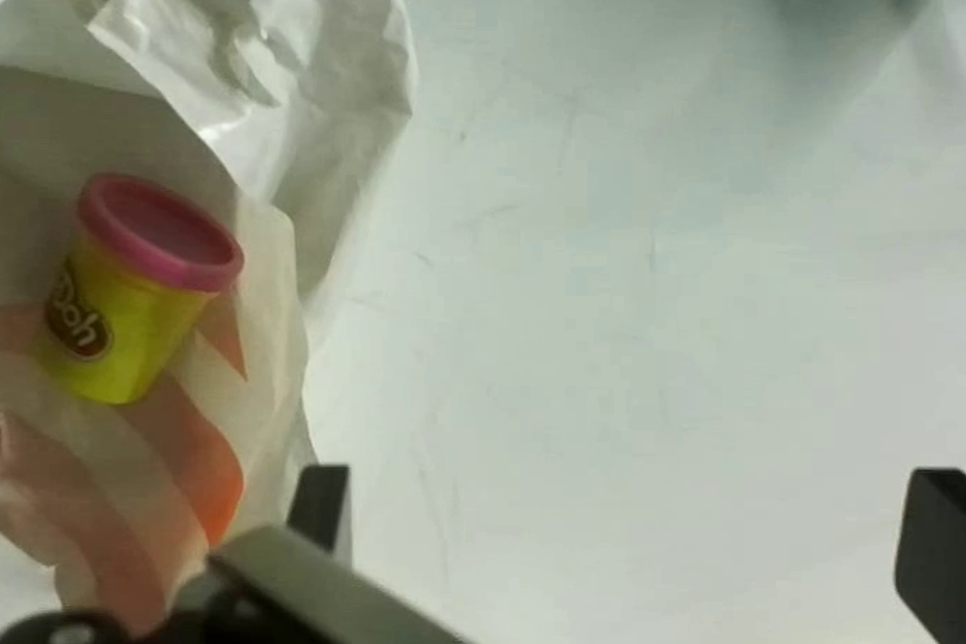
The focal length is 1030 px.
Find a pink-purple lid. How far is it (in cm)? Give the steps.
Pixel: (146, 223)
Edges: (80, 195), (238, 274)
Size in the image = sqrt((238 - 80)^2 + (274 - 195)^2) = 177 px
True size: about 5.3 cm
Distance from the camera = focal length * true size / size in the image = 1030 * 5.3 / 177 = 30.8 cm
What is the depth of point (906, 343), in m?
0.365
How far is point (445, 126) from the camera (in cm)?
34.3
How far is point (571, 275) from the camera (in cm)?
35.7
